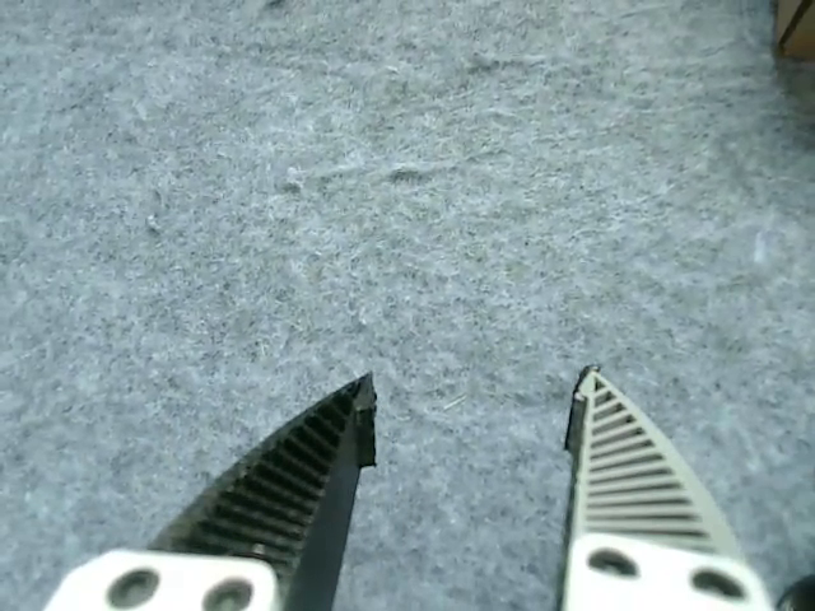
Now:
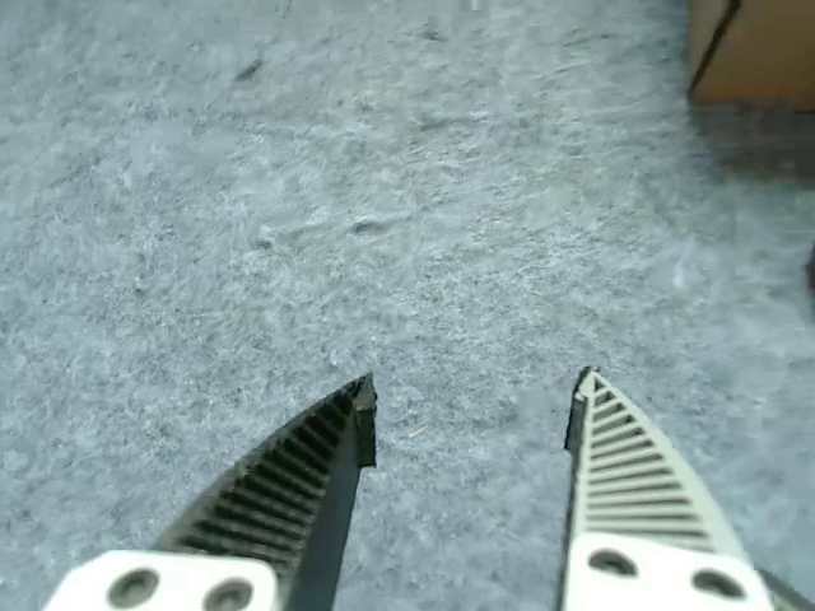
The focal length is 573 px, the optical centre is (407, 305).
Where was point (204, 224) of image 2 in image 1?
[227, 162]
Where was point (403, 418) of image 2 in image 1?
[437, 387]
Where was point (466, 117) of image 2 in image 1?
[521, 61]
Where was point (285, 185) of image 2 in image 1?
[317, 124]
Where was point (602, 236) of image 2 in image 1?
[673, 200]
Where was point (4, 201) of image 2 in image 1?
[9, 127]
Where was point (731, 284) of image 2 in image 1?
out of view
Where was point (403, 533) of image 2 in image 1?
[431, 513]
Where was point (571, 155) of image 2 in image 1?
[638, 109]
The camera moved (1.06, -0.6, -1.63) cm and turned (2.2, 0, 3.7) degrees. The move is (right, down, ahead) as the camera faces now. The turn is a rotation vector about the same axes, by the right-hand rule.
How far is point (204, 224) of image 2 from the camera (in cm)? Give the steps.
Match in image 1: (227, 162)
Lens distortion: small
Without the rotation = (227, 162) rotated by (-2.2, 0, -3.7) degrees = (220, 197)
Parallax in y = 197 − 224 = -27 px
Pixels from centre = 197 − 305 = -108 px
Depth = (focal length × move down − pixels from centre × move ahead) ÷ parallax = (573 × (-0.6) − (-108) × (-1.63)) ÷ (-27) = (-343.8 − 176.04) ÷ (-27) = -519.84 ÷ (-27) = 19.3 cm
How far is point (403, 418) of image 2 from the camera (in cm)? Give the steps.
Match in image 1: (437, 387)
Lens distortion: small
Without the rotation = (437, 387) rotated by (-2.2, 0, -3.7) degrees = (443, 407)
Parallax in x = 443 − 403 = 40 px
Pixels from centre = 443 − 407 = 36 px
Depth = (focal length × move right − pixels from centre × move ahead) ÷ parallax = (573 × 1.06 − 36 × (-1.63)) ÷ 40 = (607.38 − (-58.68)) ÷ 40 = 666.06 ÷ 40 = 16.7 cm
